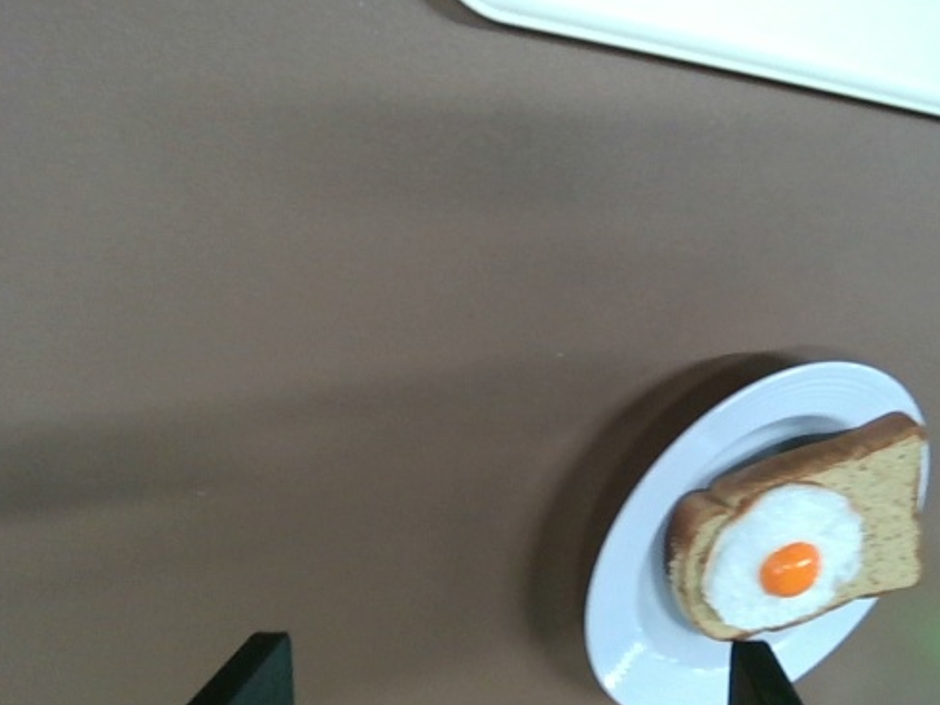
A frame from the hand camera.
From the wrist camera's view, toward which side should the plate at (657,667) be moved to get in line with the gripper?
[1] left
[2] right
1

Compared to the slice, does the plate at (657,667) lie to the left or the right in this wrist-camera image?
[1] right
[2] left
2

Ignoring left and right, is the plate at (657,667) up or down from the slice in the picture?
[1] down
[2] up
1

